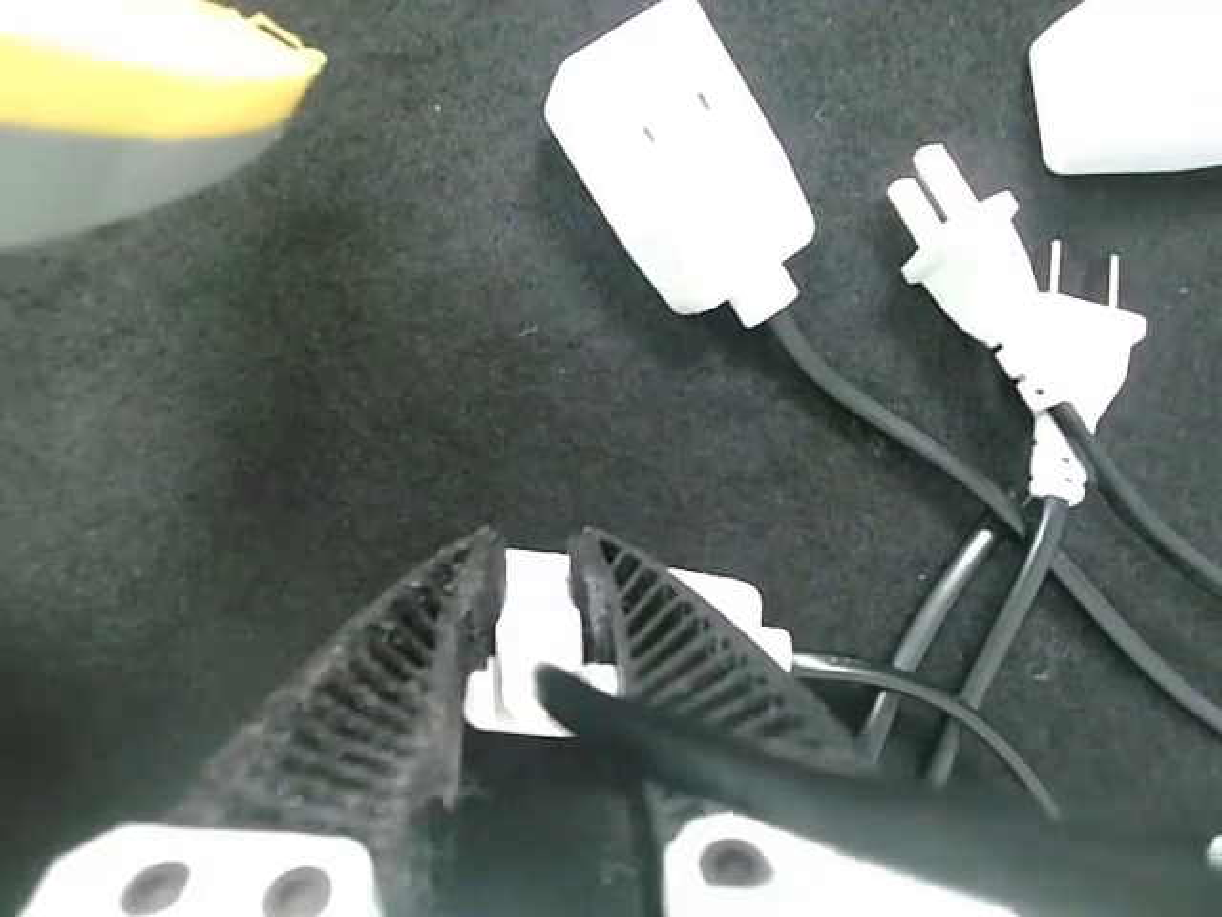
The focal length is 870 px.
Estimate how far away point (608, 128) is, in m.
0.148
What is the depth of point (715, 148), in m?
0.151
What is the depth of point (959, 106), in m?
0.179
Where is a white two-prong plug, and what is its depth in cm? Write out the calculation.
Location: (1062, 344)
Endpoints: (940, 146), (1099, 418)
Size in the image = sqrt((1099 - 940)^2 + (418 - 146)^2) = 315 px
Physical size: about 5.9 cm
Depth = focal length * physical size / size in the image = 870 * 5.9 / 315 = 16.3 cm
